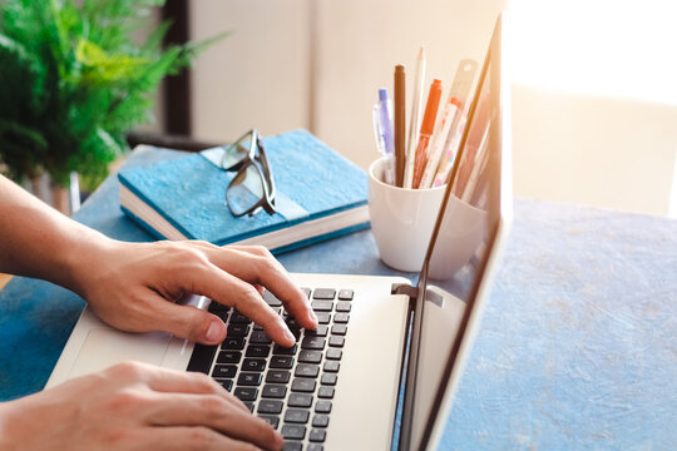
[INFO] the blue notebook seen at 206,208 major axis length (cm): 20.0
